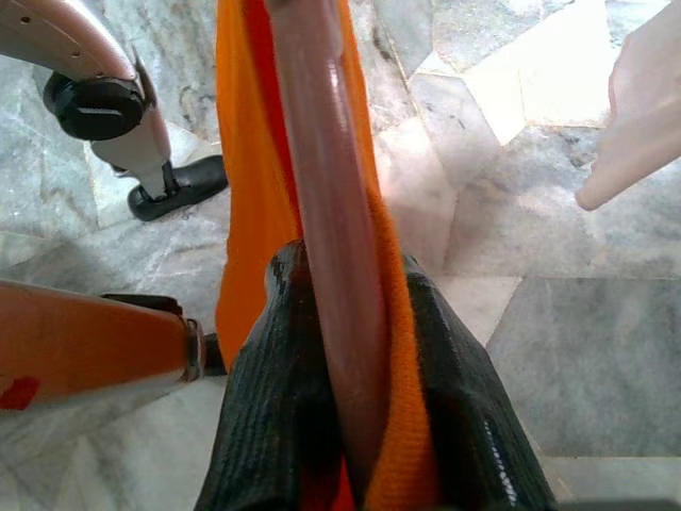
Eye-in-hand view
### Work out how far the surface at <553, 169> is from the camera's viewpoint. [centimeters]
Estimated at 81.7 centimeters.

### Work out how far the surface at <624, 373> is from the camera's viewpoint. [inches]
The camera is 29.4 inches from the surface at <624, 373>.

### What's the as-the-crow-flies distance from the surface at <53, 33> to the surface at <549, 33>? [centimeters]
~90.1 centimeters

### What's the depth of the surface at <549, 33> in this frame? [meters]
It's about 0.884 meters away.

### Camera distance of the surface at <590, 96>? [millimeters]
856 millimeters or so.

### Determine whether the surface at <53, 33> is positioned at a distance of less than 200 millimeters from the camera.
no

